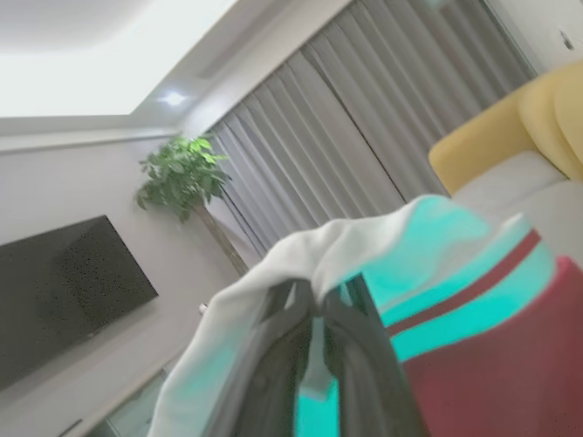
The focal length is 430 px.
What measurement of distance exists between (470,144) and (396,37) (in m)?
1.388

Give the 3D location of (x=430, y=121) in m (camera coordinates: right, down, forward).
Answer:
(1.197, -0.834, 3.644)

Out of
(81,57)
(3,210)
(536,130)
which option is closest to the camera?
(536,130)

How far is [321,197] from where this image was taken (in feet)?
13.631

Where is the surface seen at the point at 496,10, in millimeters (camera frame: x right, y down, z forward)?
(1536, -1569, 3131)

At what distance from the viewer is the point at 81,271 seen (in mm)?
2871

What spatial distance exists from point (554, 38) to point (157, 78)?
2799 mm

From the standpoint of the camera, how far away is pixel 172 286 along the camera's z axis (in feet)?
11.399

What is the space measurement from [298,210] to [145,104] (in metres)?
1.685

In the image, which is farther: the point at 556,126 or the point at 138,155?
the point at 138,155

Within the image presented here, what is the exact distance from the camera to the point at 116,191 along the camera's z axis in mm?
3542

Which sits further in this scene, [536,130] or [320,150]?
[320,150]

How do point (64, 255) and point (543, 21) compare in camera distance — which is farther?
point (64, 255)

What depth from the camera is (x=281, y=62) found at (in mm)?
3960

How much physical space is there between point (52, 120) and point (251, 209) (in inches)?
76.19

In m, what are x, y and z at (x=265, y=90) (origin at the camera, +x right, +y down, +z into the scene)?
(-0.243, -1.220, 4.115)

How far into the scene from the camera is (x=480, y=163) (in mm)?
2725

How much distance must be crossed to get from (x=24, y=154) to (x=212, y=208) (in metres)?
1.602

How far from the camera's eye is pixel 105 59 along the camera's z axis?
3342mm

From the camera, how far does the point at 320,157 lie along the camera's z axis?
4064 millimetres

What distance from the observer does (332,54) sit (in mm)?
3820

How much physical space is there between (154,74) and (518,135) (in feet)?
8.995

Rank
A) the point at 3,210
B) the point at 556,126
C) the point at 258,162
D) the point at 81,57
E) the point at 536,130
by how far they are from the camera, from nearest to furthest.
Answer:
the point at 556,126 → the point at 536,130 → the point at 3,210 → the point at 81,57 → the point at 258,162
